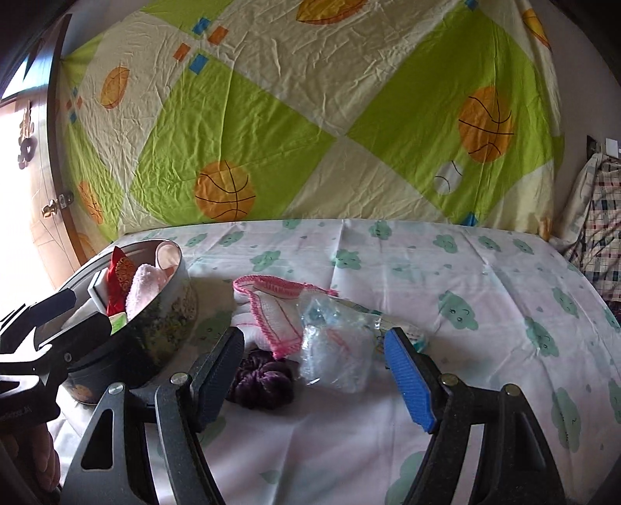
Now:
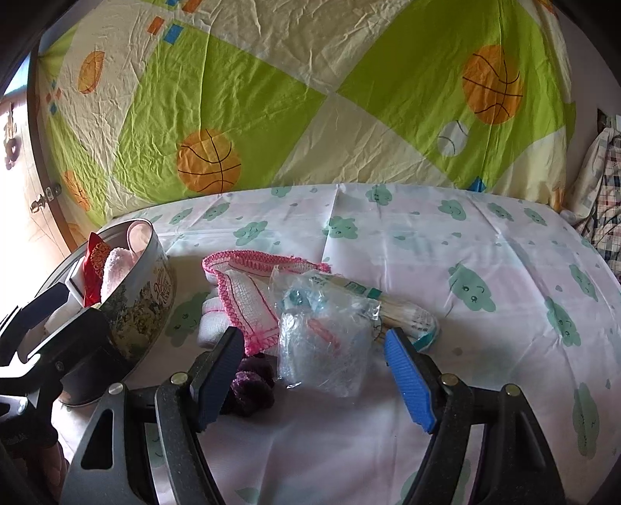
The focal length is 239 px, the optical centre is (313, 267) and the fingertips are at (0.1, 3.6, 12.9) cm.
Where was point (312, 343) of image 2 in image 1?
[330, 346]
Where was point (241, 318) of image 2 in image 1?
[269, 329]
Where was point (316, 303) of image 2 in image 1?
[331, 318]
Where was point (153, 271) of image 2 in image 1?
[182, 288]
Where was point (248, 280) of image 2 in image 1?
[273, 300]
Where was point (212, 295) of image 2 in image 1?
[239, 312]
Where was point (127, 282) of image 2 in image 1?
[162, 295]
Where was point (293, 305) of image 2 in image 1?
[312, 320]
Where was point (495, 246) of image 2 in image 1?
[482, 275]
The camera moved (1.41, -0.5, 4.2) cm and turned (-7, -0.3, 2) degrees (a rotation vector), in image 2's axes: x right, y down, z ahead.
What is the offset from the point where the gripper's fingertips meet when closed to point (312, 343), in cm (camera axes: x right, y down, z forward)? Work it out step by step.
Match in image 1: (330, 346)
Lens distortion: small
Without the rotation = (330, 346) rotated by (7, 0.3, -2) degrees = (333, 314)
Shift in y = 314 - 343 = -29 px
Pixels from centre = 314 - 267 = 47 px
Depth = (focal length · move down - pixels from centre · move ahead) / shift = (239 · (-0.5) - 47 · 4.2) / (-29) = (-119.5 - 197.4) / (-29) = -316.9 / (-29) = 10.9 cm
Right of the camera = (x - centre x) · depth / focal length = (312 - 313) · 10.9 / 239 = 0.0 cm
Down from the camera = (y - centre y) · depth / focal length = (343 - 267) · 10.9 / 239 = 3.5 cm
From the fingertips = (right, down, depth) - fingertips = (0.0, 3.5, 10.9) - (0.1, 3.6, 12.9) = (-0.1, -0.1, -2.0) cm
Between the fingers? yes
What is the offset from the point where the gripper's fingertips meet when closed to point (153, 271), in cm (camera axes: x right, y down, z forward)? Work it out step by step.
Match in image 1: (182, 288)
Lens distortion: too large to triangulate
Depth by eye ≈ 19.5 cm
Right of the camera ≈ -15.6 cm
Down from the camera ≈ 0.4 cm
From the fingertips = (right, down, depth) - fingertips = (-15.6, 0.4, 19.5) - (0.1, 3.6, 12.9) = (-15.7, -3.2, 6.6) cm
Between the fingers? no
